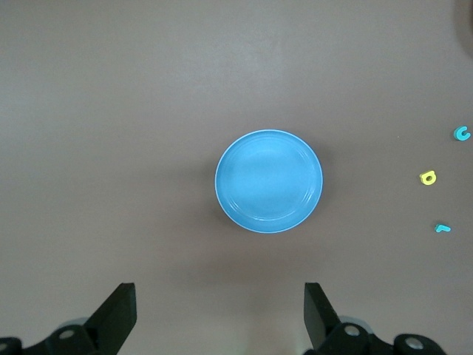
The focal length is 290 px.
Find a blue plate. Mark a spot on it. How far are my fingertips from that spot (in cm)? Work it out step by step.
Where the fingertips would meet: at (220, 289), depth ~ 16.4 cm
Blue plate: at (268, 175), depth ~ 54.2 cm
Ahead = object depth - fingertip depth = 54.2 - 16.4 = 37.8 cm
Right of the fingertips ~ 6.7 cm
Down from the fingertips ~ -7.2 cm
Total distance = sqrt(ahead**2 + right**2 + down**2) = sqrt(37.8**2 + 6.7**2 + (-7.2)**2) = 39.1 cm
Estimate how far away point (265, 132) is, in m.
0.507
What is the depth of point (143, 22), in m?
0.484
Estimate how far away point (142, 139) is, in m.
0.534
